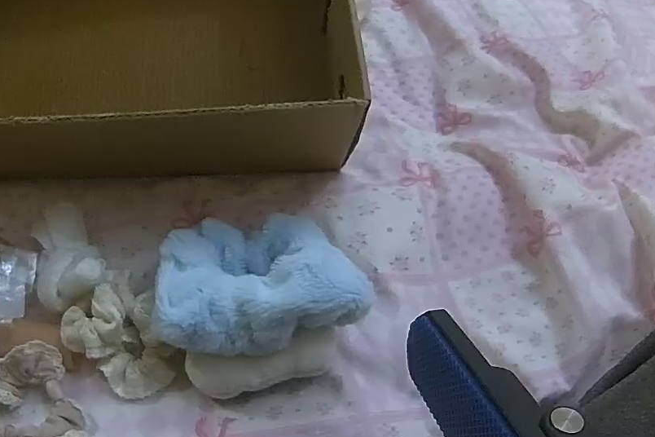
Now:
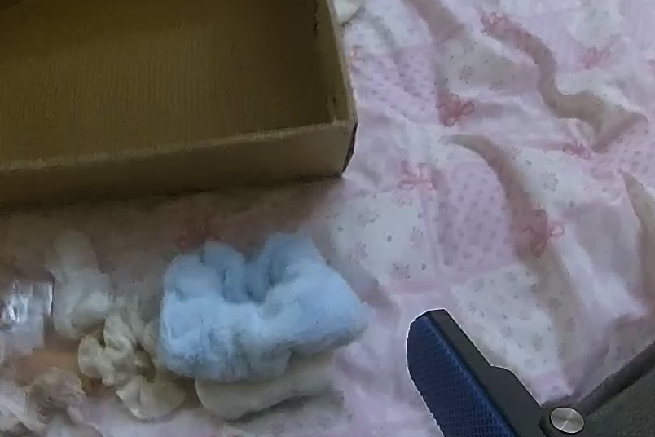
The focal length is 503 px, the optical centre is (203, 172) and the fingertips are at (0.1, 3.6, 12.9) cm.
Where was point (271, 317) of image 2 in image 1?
[277, 284]
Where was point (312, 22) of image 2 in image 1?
[322, 18]
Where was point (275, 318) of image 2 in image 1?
[283, 285]
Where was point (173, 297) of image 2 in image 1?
[171, 267]
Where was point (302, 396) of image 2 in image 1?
[302, 377]
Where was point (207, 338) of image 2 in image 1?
[206, 308]
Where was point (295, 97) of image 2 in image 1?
[300, 90]
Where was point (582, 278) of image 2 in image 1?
[579, 278]
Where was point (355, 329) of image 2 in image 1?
[362, 306]
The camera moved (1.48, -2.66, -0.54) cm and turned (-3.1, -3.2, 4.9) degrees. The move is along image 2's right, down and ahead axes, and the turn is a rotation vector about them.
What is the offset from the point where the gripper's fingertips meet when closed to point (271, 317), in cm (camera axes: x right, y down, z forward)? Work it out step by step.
Same point in image 1: (277, 284)
Lens distortion: small
Corrected for the turn = (277, 284) rotated by (3.1, 3.2, -4.9) degrees = (313, 249)
Disparity in y = 249 − 317 = -68 px
Pixels from centre = 249 − 172 = 77 px
Depth = (focal length × move down − pixels from centre × move ahead) / disparity = (503 × (-2.66) − 77 × (-0.54)) / (-68) = (-1337.98 − (-41.58)) / (-68) = -1296.4 / (-68) = 19.1 cm
Right of the camera ≈ 2.7 cm
Down from the camera ≈ 5.7 cm
Offset = (right, down, depth) − fingertips = (2.7, 5.7, 19.1) − (0.1, 3.6, 12.9) = (2.6, 2.1, 6.2) cm
Is that point where the fingertips would close? no
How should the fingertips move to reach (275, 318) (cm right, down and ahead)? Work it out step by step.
Same point in image 1: (283, 285)
Lens distortion: small
Corrected for the turn = (283, 285) rotated by (3.1, 3.2, -4.9) degrees = (319, 249)
Disparity in y = 249 − 318 = -69 px
Pixels from centre = 249 − 172 = 77 px
Depth = (focal length × move down − pixels from centre × move ahead) / disparity = (503 × (-2.66) − 77 × (-0.54)) / (-69) = (-1337.98 − (-41.58)) / (-69) = -1296.4 / (-69) = 18.8 cm
Right of the camera ≈ 2.8 cm
Down from the camera ≈ 5.6 cm
Offset = (right, down, depth) − fingertips = (2.8, 5.6, 18.8) − (0.1, 3.6, 12.9) = (2.7, 2.0, 5.9) cm
Is that point where the fingertips would close? no
